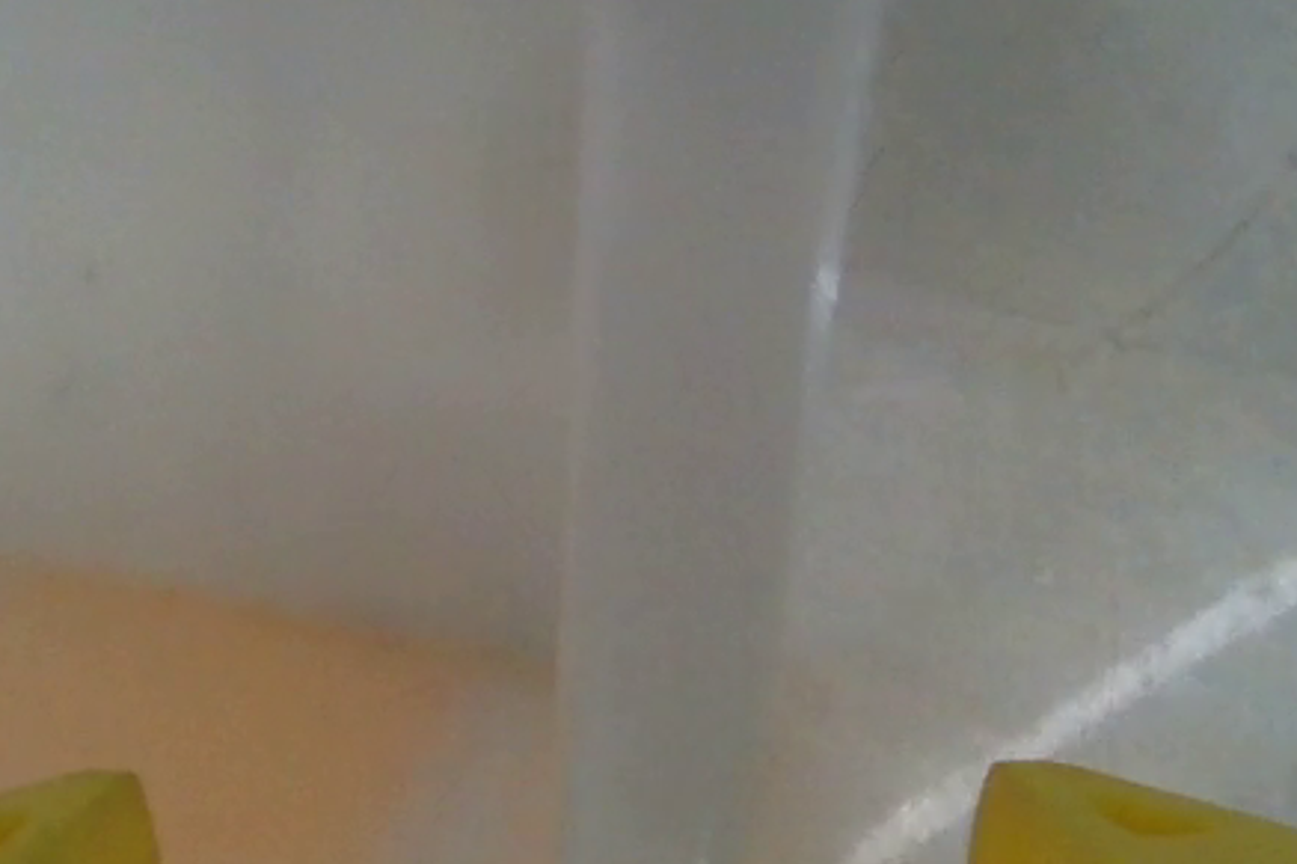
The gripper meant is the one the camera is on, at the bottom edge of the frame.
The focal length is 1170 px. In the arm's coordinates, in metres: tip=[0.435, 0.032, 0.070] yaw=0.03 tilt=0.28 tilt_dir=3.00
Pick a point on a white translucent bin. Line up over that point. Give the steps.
White translucent bin: pixel (704, 562)
Where the gripper would land: (667, 536)
Gap right in the image ≈ 0.005 m
Gap up in the image ≈ -0.005 m
Image right, in the arm's axes = (cos(yaw), sin(yaw)) = (cos(0.03), sin(0.03)) = (1.000, 0.030)
Image up, in the arm's axes = (-sin(yaw), cos(yaw)) = (-0.030, 1.000)
Move = gap right × image right + gap up × image up = 0.005 × (1.000, 0.030) + (-0.005) × (-0.030, 1.000) = (0.005, -0.005) m
Goal = tip + move = (0.435, 0.032) + (0.005, -0.005) = (0.440, 0.027) m
Length of the move = √(0.005² + (-0.005)²) = 0.007 m
Lined up already (within 0.02 m)? 0.007 < 0.02, so yes
